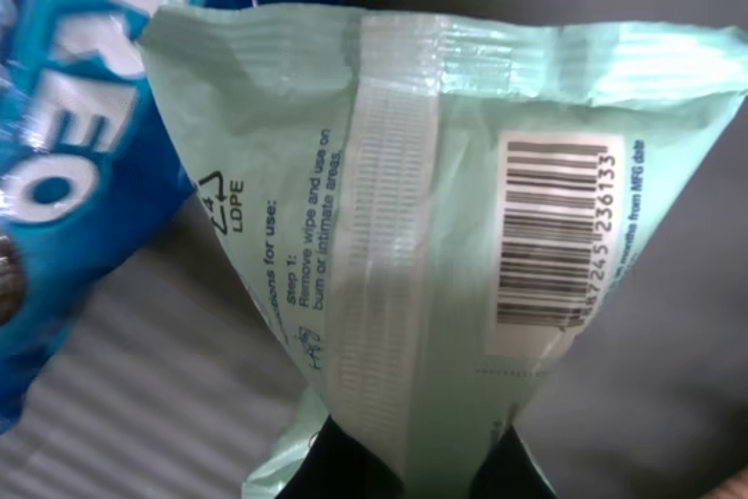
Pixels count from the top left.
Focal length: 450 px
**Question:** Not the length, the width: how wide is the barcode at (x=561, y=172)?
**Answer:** 17 mm.

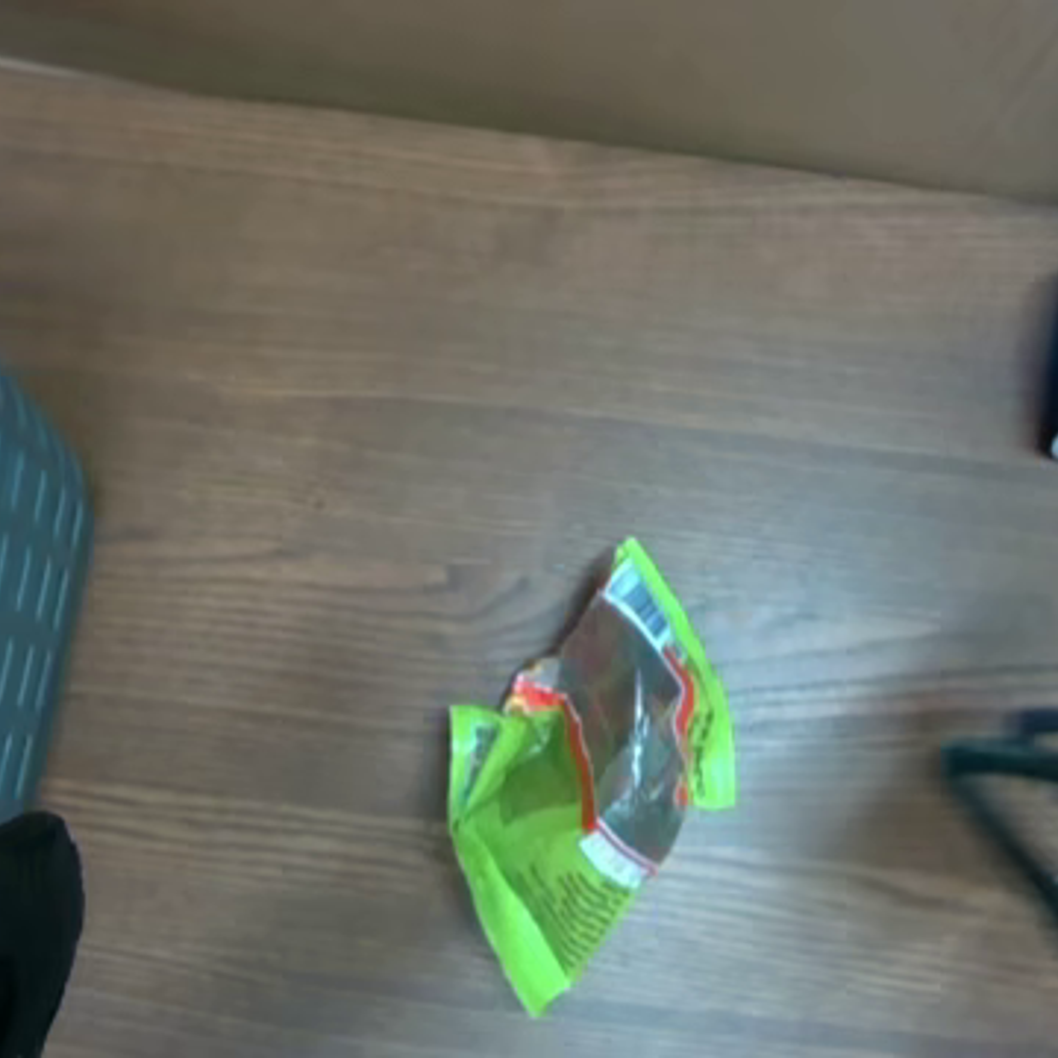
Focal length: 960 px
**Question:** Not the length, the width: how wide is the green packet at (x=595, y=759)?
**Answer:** 102 mm.

